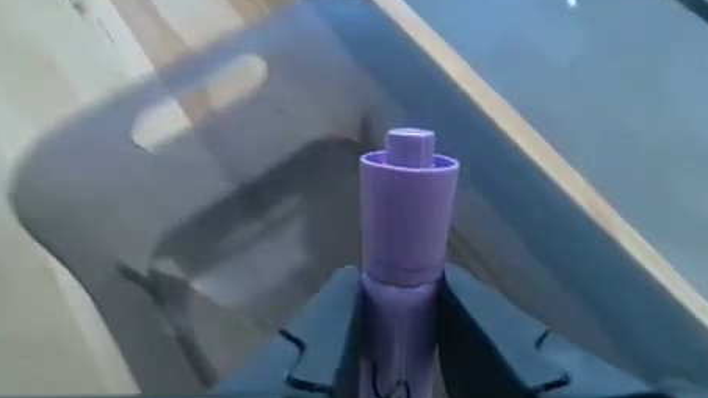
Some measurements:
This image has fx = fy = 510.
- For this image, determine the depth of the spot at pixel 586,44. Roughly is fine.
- The estimated depth of the spot at pixel 586,44 from the camera is 37 inches.
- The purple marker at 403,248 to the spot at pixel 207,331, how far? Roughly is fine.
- The segment joining the purple marker at 403,248 and the spot at pixel 207,331 has a length of 6 inches.
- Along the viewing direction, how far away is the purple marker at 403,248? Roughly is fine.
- The z-distance from the camera to the purple marker at 403,248 is 4 inches.
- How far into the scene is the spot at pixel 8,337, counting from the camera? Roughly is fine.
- From the lens, the spot at pixel 8,337 is about 8 inches away.
